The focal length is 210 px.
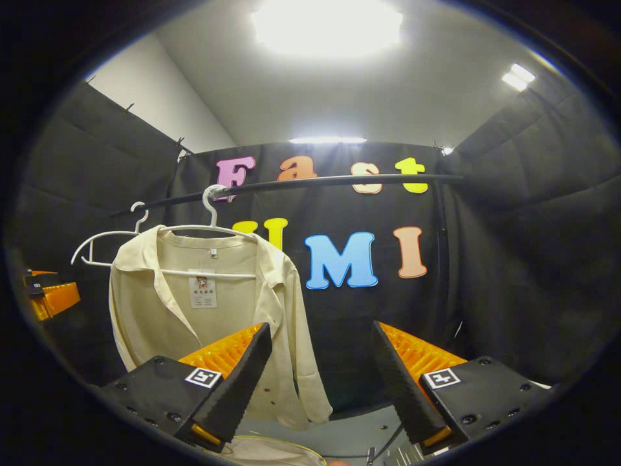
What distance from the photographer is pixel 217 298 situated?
361mm

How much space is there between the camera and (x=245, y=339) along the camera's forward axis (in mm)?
117

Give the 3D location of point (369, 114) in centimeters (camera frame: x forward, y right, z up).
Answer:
(210.7, 70.4, 168.9)

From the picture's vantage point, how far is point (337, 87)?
1719 mm

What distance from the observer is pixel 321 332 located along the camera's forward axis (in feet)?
2.85

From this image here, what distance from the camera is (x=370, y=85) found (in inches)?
64.05

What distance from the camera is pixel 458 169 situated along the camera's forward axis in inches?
34.40

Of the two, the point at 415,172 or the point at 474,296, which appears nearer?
the point at 474,296

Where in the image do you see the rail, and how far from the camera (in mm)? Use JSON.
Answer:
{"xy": [296, 182], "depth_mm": 339}

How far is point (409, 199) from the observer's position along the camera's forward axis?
1.01m

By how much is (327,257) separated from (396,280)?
35.6 cm

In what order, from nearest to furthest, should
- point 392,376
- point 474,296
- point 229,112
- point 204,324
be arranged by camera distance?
point 392,376, point 204,324, point 474,296, point 229,112

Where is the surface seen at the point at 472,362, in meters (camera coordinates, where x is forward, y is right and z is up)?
(0.054, 0.075, -0.069)

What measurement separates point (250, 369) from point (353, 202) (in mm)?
1029

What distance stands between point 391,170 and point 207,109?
239.0cm

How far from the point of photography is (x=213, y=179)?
3.875 feet

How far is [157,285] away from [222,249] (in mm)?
164

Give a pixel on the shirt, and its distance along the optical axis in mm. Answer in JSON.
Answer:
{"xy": [218, 323], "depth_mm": 353}

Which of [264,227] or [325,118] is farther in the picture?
[325,118]
